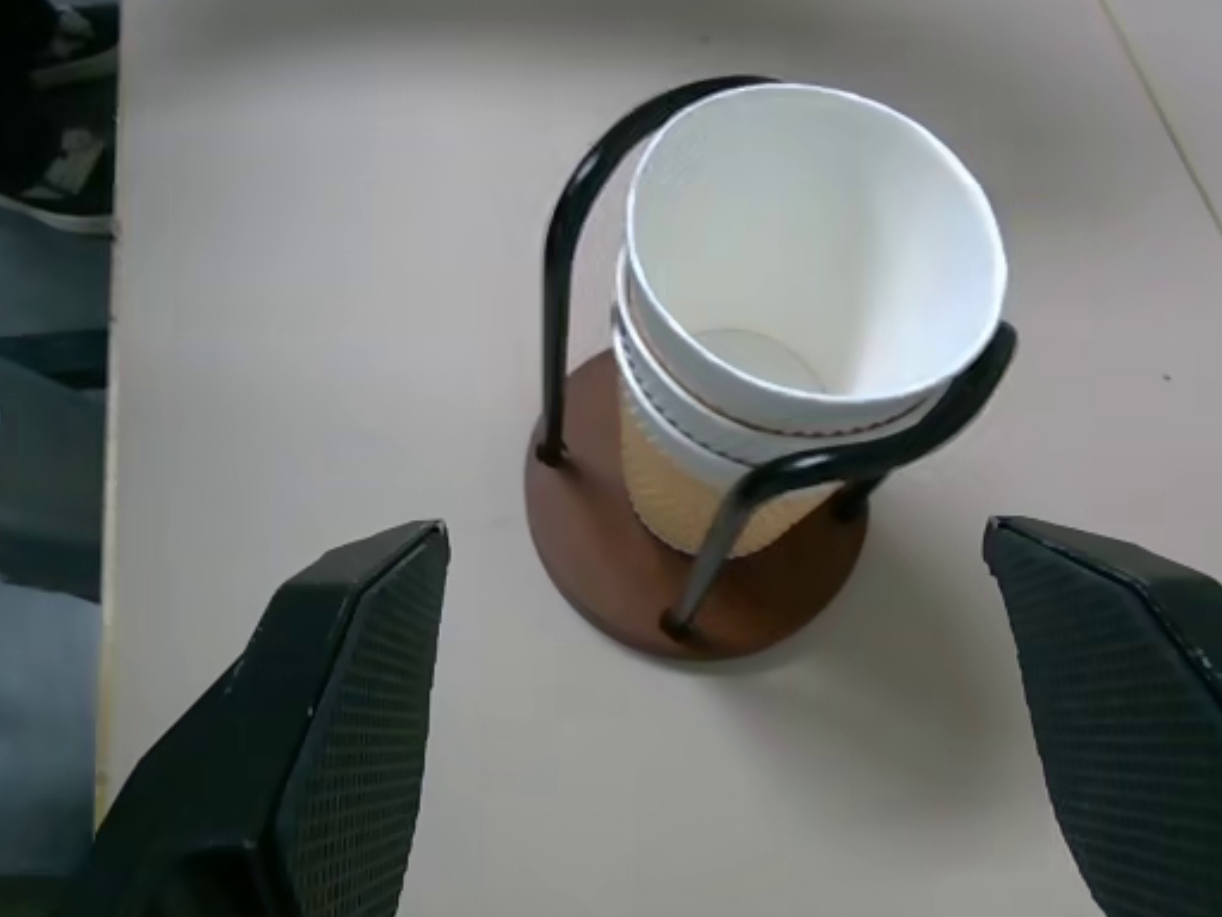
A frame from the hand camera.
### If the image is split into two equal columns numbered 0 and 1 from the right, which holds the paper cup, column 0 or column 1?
Column 0

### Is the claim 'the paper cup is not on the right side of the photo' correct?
No

